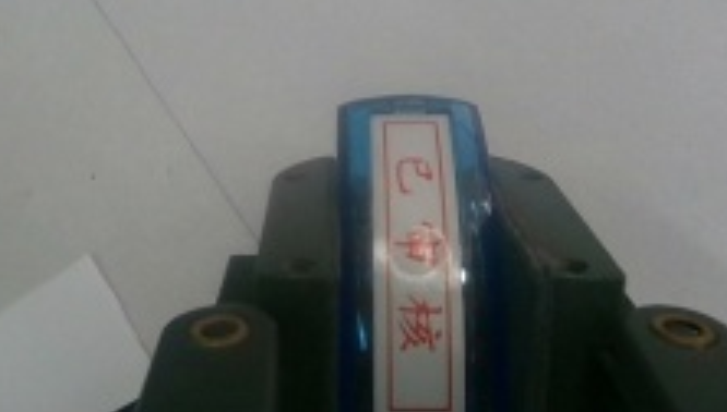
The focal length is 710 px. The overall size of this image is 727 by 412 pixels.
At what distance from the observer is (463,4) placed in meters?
0.175

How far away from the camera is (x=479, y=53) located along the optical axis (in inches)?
6.71

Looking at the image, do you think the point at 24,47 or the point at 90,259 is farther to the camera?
the point at 24,47

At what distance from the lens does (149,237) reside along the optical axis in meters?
0.159

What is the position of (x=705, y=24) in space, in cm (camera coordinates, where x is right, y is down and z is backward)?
(8.1, -4.3, -16.9)

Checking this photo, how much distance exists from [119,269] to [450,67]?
0.089 m

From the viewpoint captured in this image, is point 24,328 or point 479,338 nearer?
point 479,338

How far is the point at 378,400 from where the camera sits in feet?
0.263

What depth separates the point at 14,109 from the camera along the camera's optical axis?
0.174 m

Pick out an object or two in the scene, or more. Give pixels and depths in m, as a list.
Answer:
- narrow blue stamp [420,230]: 0.083 m

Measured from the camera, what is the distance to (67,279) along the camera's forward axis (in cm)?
15.7

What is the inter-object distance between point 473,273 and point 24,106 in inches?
5.40

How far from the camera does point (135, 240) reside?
0.159m

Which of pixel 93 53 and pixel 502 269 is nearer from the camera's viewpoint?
pixel 502 269

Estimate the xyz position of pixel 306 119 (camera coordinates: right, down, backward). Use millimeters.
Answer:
(-14, -21, -167)

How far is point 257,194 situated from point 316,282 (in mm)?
91

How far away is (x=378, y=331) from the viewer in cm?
8.1

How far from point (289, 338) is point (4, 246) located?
0.115m
